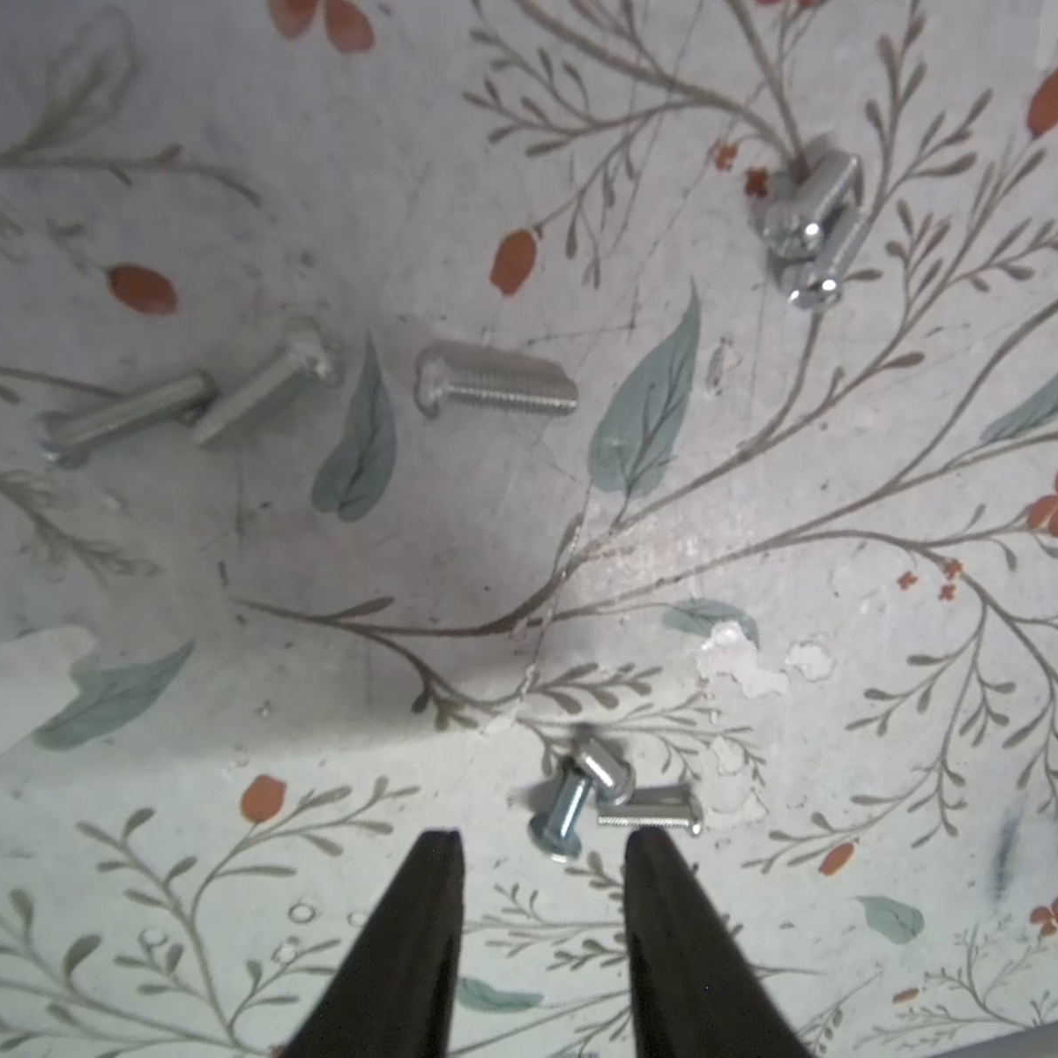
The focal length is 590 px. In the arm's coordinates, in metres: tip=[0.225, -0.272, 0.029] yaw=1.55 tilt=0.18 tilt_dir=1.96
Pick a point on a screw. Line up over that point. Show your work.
Screw: at (75, 435)
Going straight down, the gripper lands at: (535, 746)
Gap right in the picture: about -0.063 m
Gap up in the picture: about 0.063 m
Picture right, in the arm's axes = (cos(yaw), sin(yaw)) = (cos(1.55), sin(1.55)) = (0.021, 1.000)
Picture up, in the arm's axes = (-sin(yaw), cos(yaw)) = (-1.000, 0.021)
Move = gap right * picture right + gap up * picture up = -0.063 * (0.021, 1.000) + 0.063 * (-1.000, 0.021) = (-0.064, -0.062) m
Goal = tip + move = (0.225, -0.272) + (-0.064, -0.062) = (0.161, -0.334) m
Distance to move = sqrt((-0.064)^2 + (-0.062)^2) = 0.089 m
Already lined up (within 0.02 m)? 0.089 >= 0.02, so no
